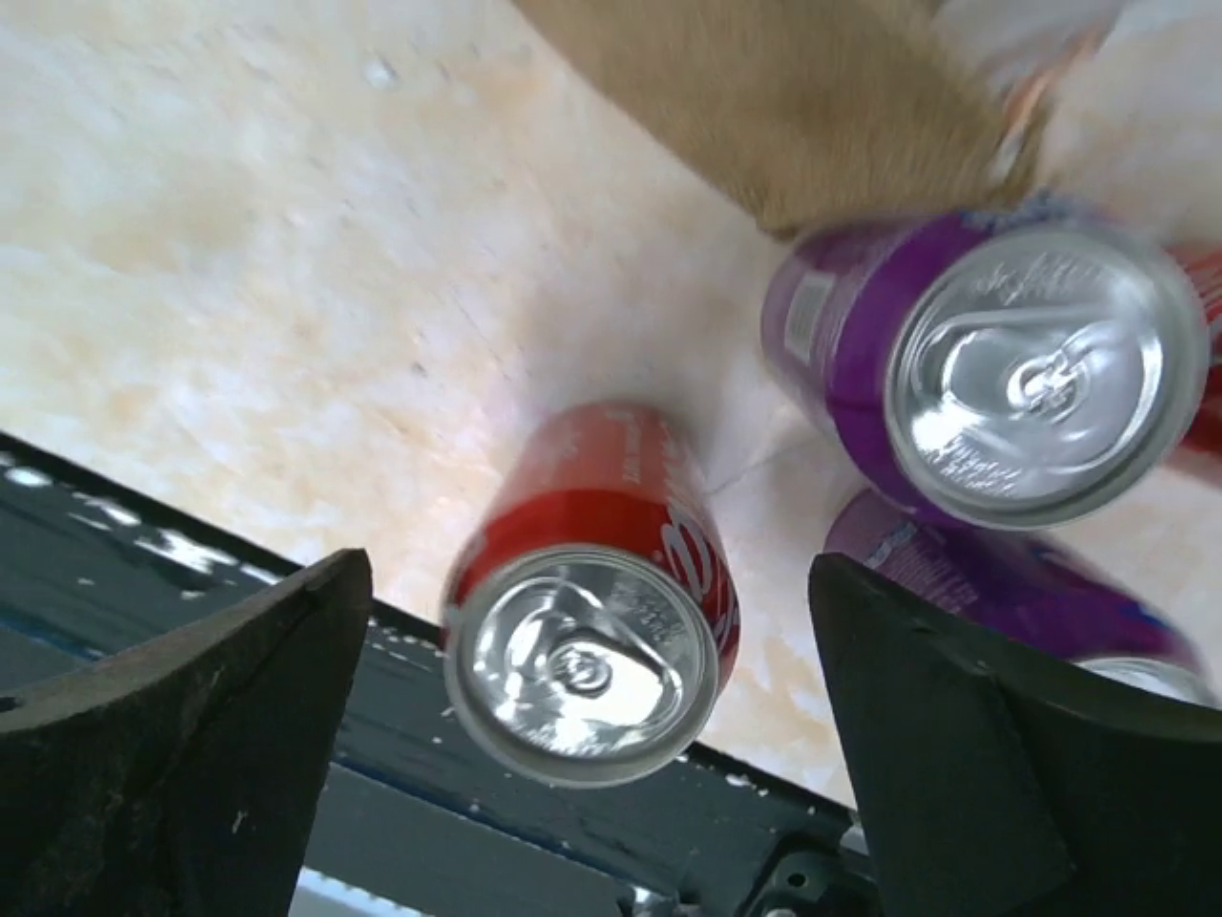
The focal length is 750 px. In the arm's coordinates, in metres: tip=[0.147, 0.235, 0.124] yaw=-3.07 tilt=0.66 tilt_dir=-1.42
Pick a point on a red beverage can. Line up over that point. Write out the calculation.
Red beverage can: pixel (596, 621)
Going straight down, the gripper lands at: (592, 566)
Error right in the picture ≈ 0.001 m
Error up in the picture ≈ -0.007 m
Picture right, in the arm's axes = (cos(yaw), sin(yaw)) = (cos(-3.07), sin(-3.07)) = (-0.997, -0.072)
Picture up, in the arm's axes = (-sin(yaw), cos(yaw)) = (0.072, -0.997)
Move = error right · picture right + error up · picture up = 0.001 · (-0.997, -0.072) + (-0.007) · (0.072, -0.997) = (-0.002, 0.007) m
New position = tip + move = (0.147, 0.235) + (-0.002, 0.007) = (0.145, 0.242) m
Distance to move = √((-0.002)² + 0.007²) = 0.007 m
Lined up before moving (within 0.02 m)? 0.007 < 0.02, so yes
